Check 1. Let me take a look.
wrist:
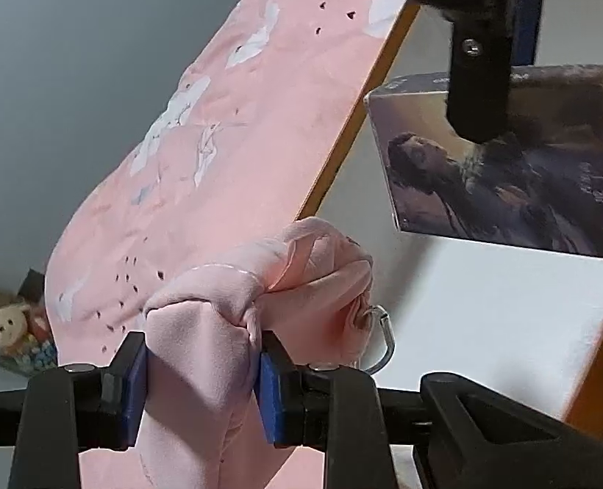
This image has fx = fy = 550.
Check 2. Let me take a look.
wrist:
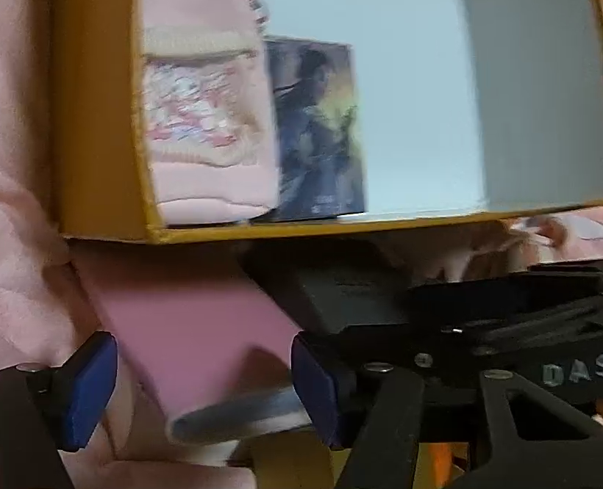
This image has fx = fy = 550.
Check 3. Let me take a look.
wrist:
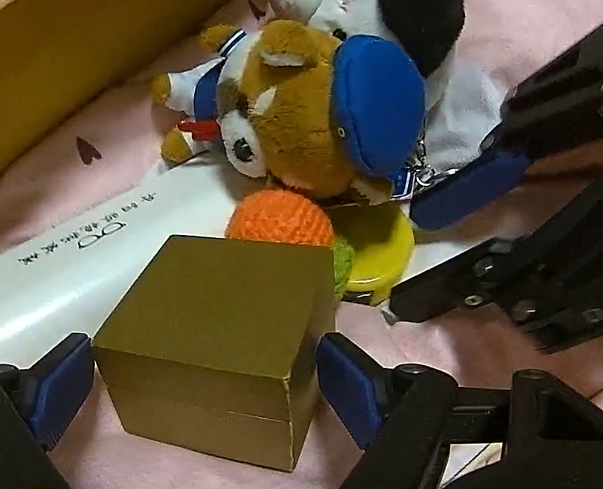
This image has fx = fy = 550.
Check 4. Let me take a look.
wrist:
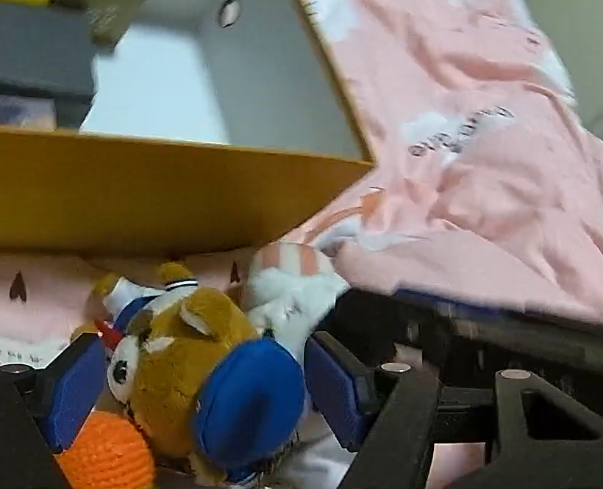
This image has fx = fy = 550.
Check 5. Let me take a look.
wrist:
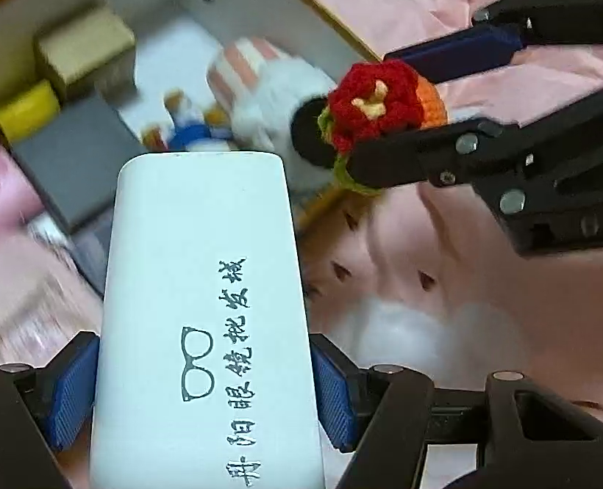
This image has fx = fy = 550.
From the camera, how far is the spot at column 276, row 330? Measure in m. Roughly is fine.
The camera is 0.13 meters from the spot at column 276, row 330.
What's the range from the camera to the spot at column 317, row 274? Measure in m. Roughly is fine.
It's roughly 0.36 meters from the lens.
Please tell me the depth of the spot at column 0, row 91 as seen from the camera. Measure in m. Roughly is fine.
Close to 0.32 meters.
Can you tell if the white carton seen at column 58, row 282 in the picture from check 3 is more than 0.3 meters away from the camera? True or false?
false
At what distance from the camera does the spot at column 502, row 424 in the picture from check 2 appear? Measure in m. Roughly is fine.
It's 0.08 meters away.
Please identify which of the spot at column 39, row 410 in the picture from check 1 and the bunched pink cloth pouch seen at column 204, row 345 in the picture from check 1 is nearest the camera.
The spot at column 39, row 410 in the picture from check 1.
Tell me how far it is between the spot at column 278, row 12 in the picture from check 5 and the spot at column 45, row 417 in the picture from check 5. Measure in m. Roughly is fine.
Roughly 0.30 meters in a straight line.
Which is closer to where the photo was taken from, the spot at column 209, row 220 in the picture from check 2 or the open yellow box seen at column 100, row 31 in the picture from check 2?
The open yellow box seen at column 100, row 31 in the picture from check 2, I think.
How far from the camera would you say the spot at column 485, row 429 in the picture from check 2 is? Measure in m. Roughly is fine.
0.08 meters or so.
